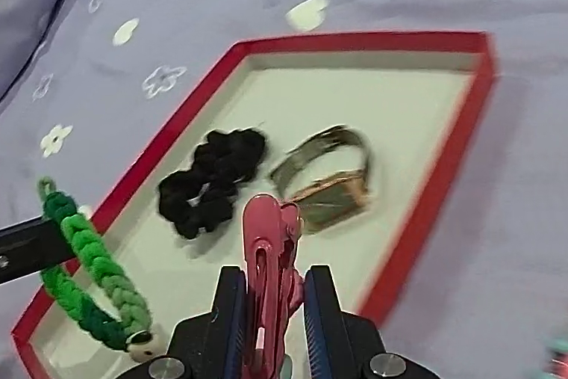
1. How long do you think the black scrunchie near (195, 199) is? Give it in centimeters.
8.0 centimetres
